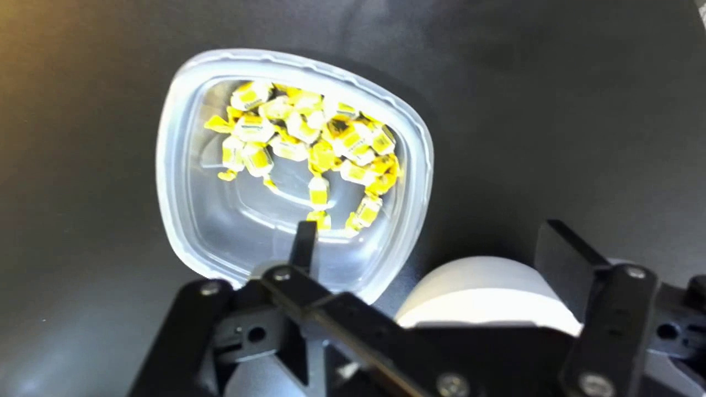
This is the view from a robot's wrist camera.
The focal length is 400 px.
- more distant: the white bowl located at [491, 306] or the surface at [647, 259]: the surface at [647, 259]
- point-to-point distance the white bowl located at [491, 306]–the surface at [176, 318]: 19.9 centimetres
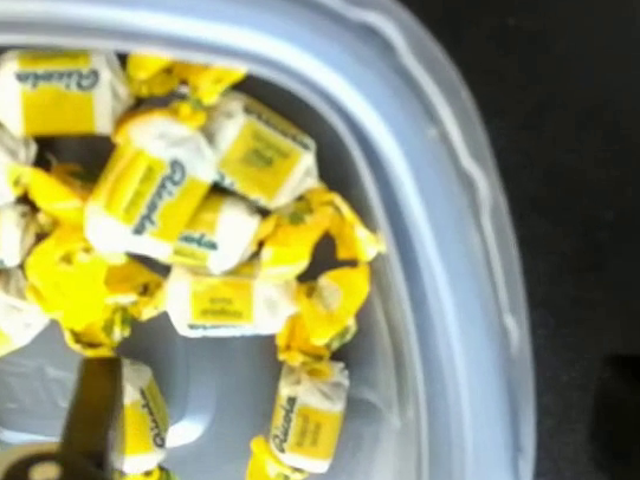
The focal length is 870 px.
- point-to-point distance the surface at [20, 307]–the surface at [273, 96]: 6.5 centimetres
